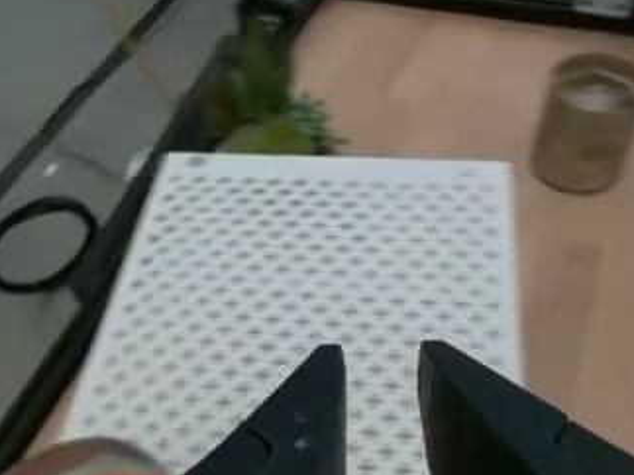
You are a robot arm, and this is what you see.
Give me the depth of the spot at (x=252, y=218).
0.376 m.
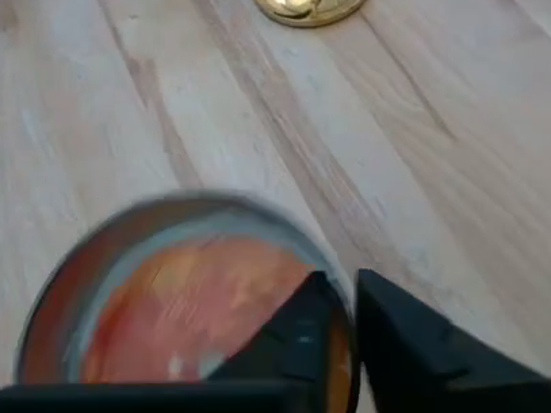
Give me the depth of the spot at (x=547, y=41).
0.207 m.
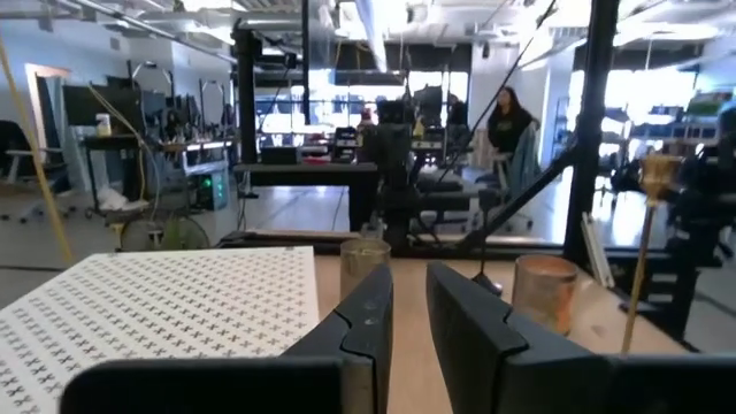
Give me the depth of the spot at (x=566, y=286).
0.468 m.
